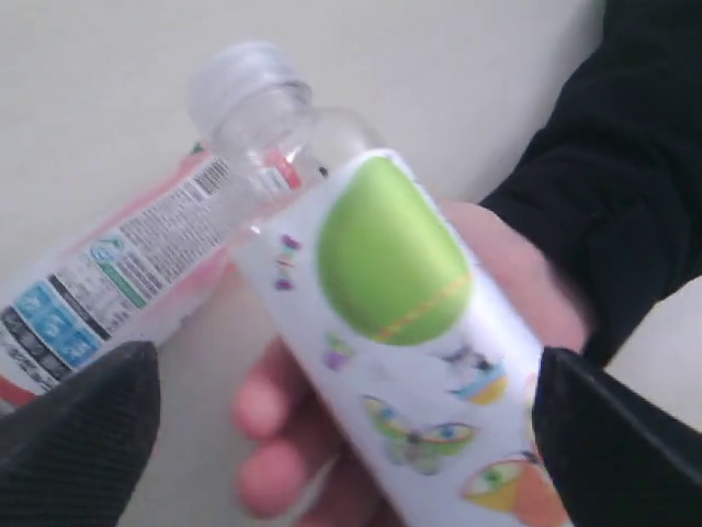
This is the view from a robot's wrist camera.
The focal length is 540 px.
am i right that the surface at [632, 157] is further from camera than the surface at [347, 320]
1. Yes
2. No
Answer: 1
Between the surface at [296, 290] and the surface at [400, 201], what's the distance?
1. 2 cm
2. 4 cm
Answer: 2
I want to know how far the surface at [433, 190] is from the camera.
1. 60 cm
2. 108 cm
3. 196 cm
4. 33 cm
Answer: 4
